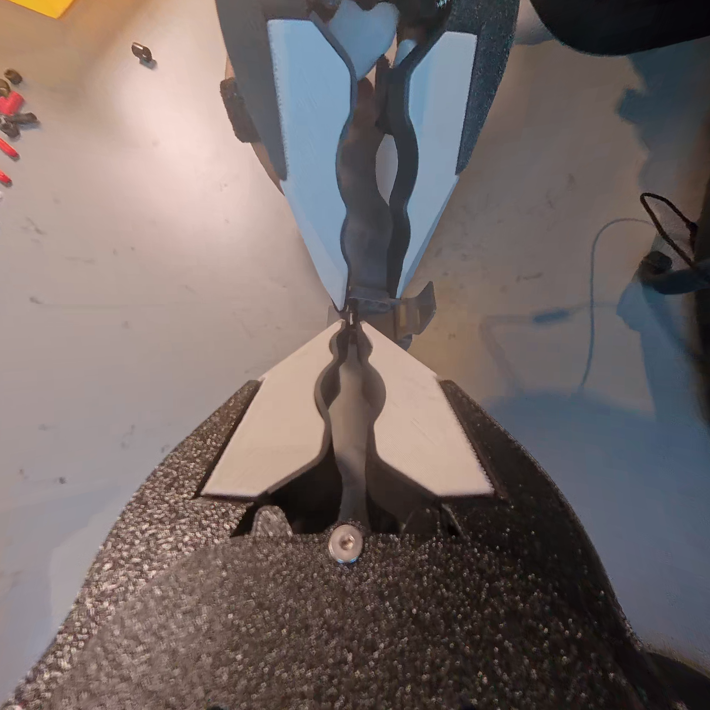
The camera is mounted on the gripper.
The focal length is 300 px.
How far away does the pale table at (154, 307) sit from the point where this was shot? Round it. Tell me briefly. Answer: Roughly 16 cm.
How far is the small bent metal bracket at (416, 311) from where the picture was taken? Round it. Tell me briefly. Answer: Around 15 cm.
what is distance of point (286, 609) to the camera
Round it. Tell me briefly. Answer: 4 cm or so.
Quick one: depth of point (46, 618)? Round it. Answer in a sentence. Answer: The camera is 14 cm from point (46, 618).
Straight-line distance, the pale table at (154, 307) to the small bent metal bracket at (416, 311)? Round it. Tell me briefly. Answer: Close to 14 cm.
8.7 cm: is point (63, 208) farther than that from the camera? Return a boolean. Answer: true
